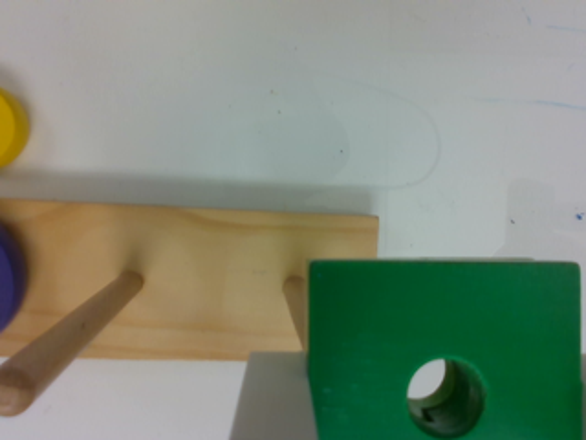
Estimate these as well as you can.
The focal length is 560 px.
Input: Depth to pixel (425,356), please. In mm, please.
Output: 110mm, roughly.
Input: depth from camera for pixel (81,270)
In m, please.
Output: Around 0.310m.
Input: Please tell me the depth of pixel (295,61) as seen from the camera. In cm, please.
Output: Roughly 33.2cm.
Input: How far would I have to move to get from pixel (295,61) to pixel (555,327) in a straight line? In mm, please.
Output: That's roughly 254mm.
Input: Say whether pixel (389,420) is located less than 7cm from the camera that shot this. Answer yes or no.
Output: No.
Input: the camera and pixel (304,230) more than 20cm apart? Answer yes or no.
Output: Yes.
